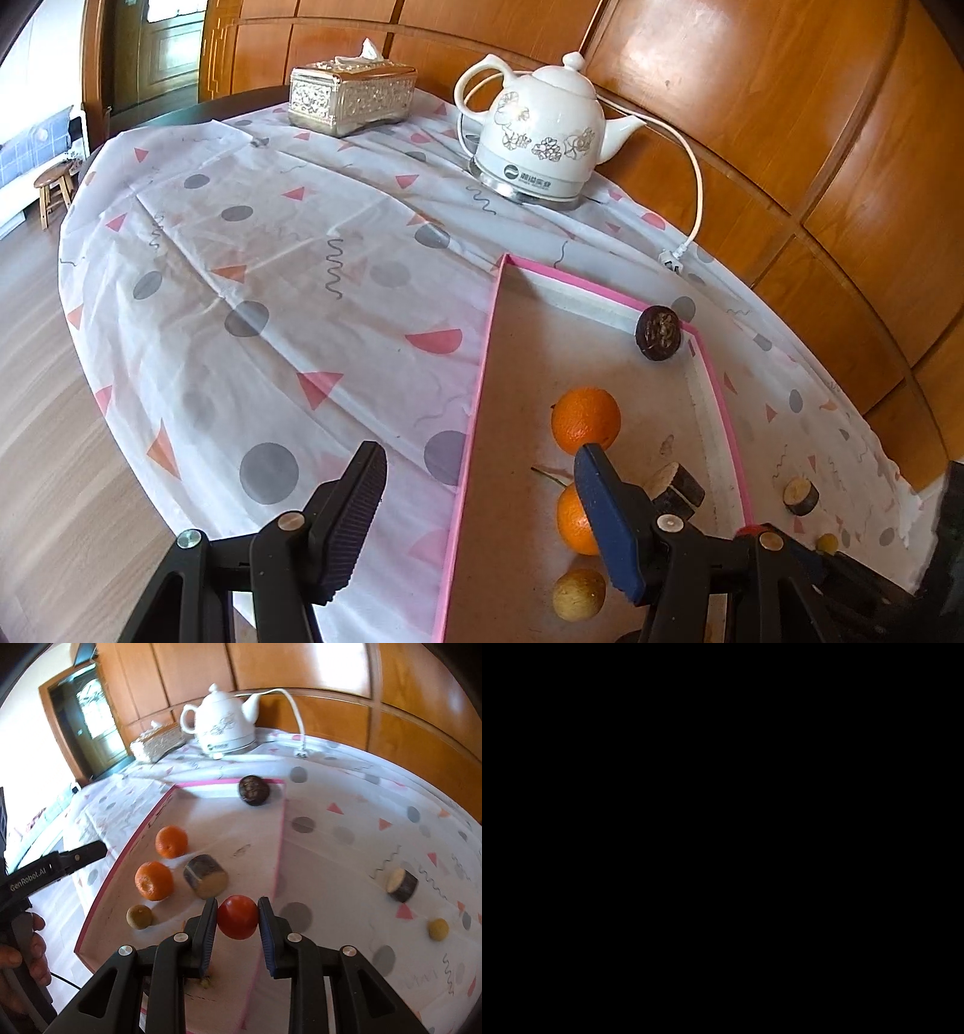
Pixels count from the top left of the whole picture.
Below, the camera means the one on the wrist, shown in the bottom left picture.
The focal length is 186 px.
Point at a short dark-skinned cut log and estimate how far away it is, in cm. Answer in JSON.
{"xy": [207, 879], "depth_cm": 15.6}
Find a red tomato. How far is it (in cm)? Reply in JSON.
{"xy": [237, 917], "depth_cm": 10.2}
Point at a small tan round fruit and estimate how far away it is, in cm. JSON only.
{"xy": [139, 916], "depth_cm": 15.4}
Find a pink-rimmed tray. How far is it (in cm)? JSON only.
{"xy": [276, 852], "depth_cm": 20.1}
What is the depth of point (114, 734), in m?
2.673
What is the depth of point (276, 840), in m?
0.212
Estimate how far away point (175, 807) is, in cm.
29.7
